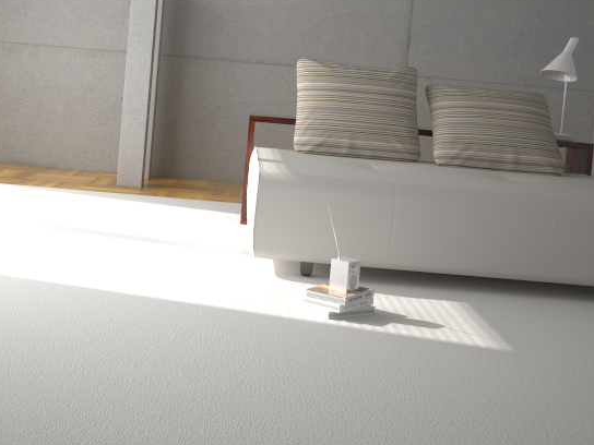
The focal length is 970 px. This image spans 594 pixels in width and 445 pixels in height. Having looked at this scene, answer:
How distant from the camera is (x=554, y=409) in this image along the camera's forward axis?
3.20m

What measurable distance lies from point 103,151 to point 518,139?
13.3 ft

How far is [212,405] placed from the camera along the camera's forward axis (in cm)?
290

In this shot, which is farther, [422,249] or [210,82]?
[210,82]

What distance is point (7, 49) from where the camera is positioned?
8.40 meters

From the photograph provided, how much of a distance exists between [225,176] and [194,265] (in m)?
3.86

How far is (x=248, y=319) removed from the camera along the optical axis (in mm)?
3936

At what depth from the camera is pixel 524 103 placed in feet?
20.3

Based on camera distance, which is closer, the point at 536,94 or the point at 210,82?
the point at 536,94

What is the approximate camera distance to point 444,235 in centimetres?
479

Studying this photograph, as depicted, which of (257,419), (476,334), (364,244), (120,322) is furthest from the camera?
(364,244)

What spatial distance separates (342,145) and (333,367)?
273 centimetres

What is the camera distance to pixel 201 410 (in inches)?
112

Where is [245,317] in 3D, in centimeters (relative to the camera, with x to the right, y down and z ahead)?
(-21, 38, 395)

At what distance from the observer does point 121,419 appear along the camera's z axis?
2716 mm

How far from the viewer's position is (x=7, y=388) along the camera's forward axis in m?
2.86

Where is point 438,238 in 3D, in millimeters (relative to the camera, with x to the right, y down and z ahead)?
(685, 71, 4791)

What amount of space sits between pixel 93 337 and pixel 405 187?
6.25 feet

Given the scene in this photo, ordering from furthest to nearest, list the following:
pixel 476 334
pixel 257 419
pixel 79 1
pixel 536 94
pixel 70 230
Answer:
1. pixel 79 1
2. pixel 536 94
3. pixel 70 230
4. pixel 476 334
5. pixel 257 419

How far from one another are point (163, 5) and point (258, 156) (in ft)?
10.5

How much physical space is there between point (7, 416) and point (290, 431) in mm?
776

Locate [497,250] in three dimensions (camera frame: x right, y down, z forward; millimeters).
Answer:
(972, 128, 4815)

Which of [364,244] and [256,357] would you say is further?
[364,244]
